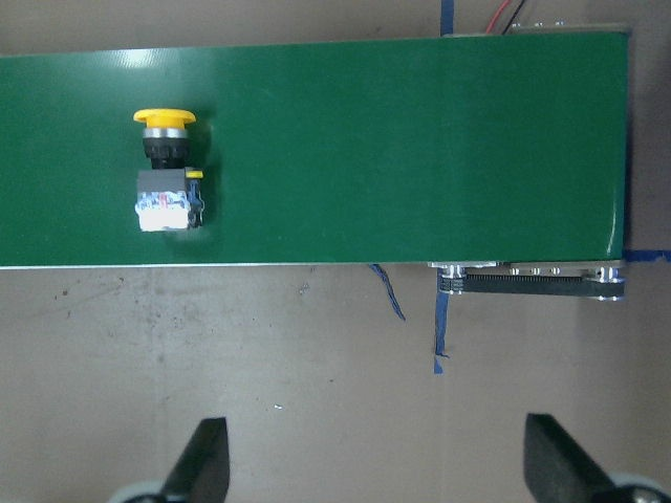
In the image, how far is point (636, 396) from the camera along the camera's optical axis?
1.354ft

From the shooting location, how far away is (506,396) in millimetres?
419

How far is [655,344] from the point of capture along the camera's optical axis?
0.408 m

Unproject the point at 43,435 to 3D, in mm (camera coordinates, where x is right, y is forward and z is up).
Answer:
(-270, 446, -169)

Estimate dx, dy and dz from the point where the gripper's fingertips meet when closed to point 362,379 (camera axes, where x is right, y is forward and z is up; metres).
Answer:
(0.010, 0.264, -0.054)

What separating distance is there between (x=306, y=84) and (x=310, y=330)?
0.204 metres

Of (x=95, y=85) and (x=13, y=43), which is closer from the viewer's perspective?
(x=95, y=85)

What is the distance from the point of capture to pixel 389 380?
0.423 meters

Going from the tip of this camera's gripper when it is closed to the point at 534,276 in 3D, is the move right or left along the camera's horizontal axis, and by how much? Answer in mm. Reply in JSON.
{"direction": "right", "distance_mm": 128}

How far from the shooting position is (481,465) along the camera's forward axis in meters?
0.426

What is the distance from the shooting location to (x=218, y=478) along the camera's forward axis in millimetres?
135

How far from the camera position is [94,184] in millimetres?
348

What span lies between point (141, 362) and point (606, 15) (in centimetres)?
48.5

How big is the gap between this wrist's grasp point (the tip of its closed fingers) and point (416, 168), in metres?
0.213

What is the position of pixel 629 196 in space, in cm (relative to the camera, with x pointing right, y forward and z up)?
(23.8, 39.6, 4.5)

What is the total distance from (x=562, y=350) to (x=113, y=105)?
401 mm

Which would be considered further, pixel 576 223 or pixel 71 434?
pixel 71 434

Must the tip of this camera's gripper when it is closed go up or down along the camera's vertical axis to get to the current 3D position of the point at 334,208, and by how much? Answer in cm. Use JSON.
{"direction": "up", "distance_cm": 8.8}

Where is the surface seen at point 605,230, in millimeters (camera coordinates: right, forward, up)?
(182, 332, 15)

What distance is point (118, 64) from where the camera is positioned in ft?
1.110

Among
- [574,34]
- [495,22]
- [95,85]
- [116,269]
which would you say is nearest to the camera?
[574,34]

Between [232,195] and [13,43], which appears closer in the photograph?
[232,195]

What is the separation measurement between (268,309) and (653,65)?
1.219ft

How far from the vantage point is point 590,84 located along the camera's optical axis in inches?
12.72

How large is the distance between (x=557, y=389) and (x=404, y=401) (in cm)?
13.1

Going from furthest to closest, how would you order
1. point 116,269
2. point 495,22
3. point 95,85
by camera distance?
point 116,269, point 495,22, point 95,85

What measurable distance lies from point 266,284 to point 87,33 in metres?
0.260
